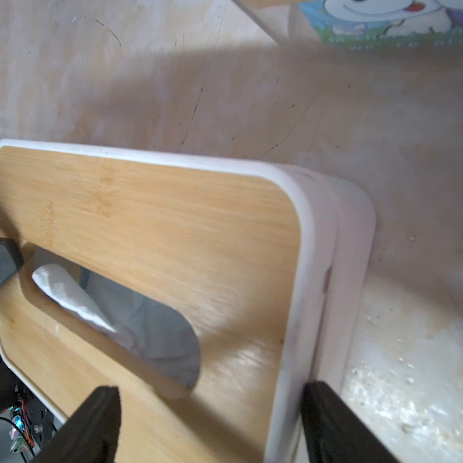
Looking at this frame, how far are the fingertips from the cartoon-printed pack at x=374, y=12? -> 0.137 m
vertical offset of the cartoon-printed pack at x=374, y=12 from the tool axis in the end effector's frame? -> up by 0.108 m
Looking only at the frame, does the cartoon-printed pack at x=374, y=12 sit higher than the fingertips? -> yes
